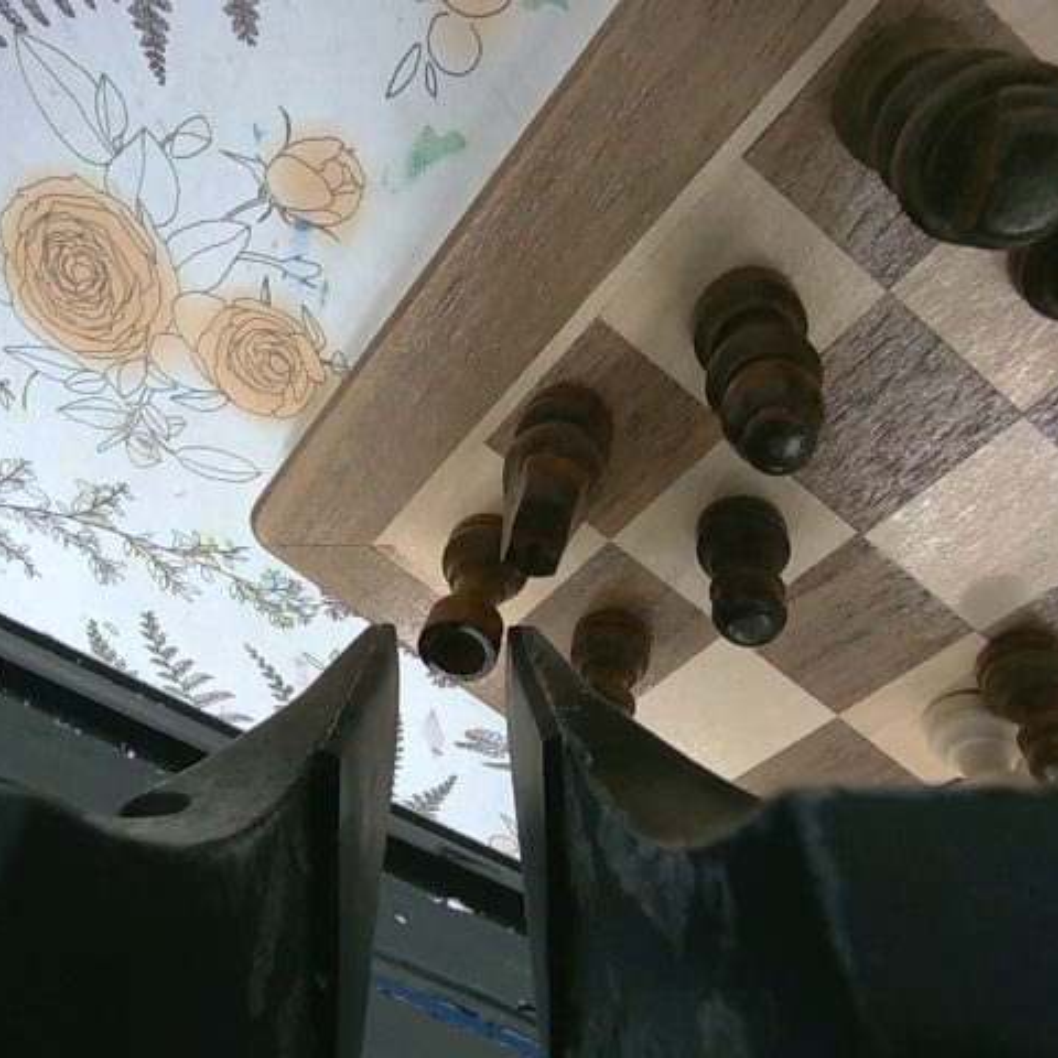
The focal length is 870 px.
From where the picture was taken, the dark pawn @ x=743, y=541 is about 14.3 centimetres away.
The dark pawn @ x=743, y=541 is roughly 1.2 centimetres across.
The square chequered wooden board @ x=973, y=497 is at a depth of 14.0 centimetres.
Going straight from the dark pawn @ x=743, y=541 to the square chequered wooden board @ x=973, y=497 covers 3.8 centimetres.
